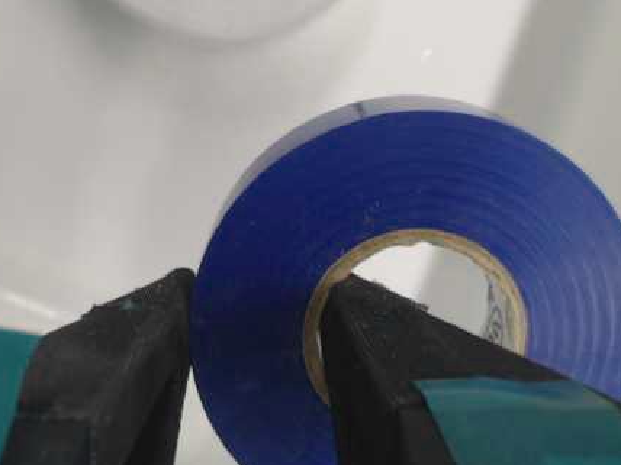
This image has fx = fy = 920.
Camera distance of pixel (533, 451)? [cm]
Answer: Around 8.3 cm.
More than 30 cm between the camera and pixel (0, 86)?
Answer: no
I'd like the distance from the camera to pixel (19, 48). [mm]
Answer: Pixel (19, 48) sits about 234 mm away.
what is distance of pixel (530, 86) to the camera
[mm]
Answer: The depth is 242 mm.
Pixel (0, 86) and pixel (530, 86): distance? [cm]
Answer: 13.4 cm or so.
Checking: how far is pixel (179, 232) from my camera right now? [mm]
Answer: It's roughly 244 mm from the lens.
